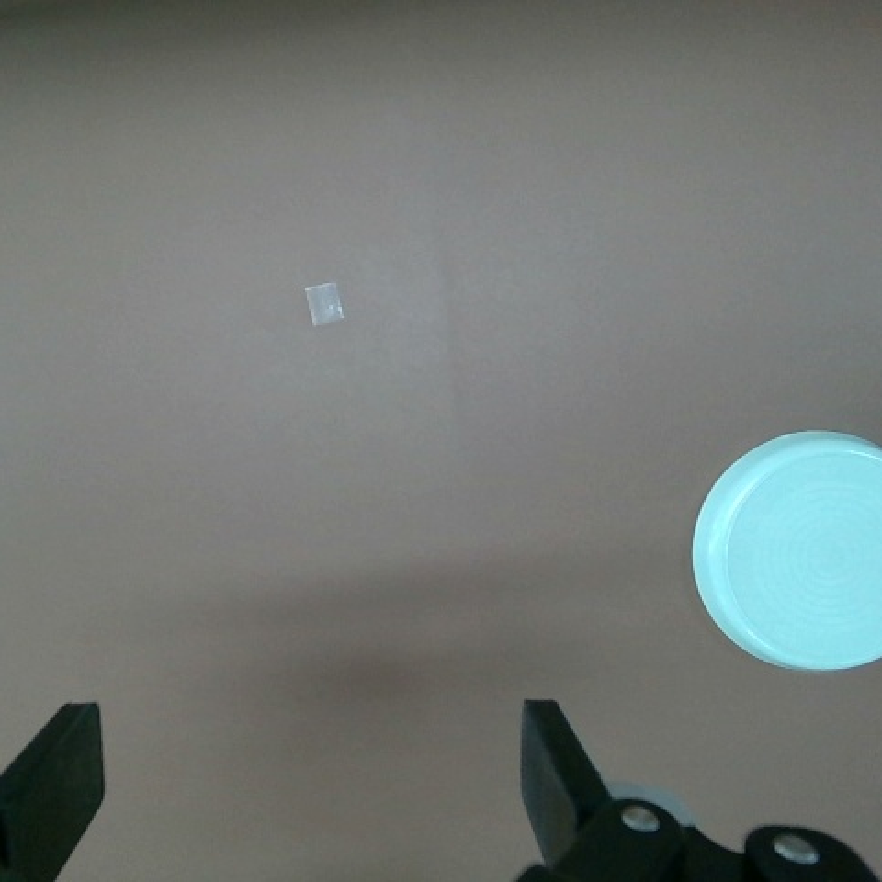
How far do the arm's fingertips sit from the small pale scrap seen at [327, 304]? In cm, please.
41.2
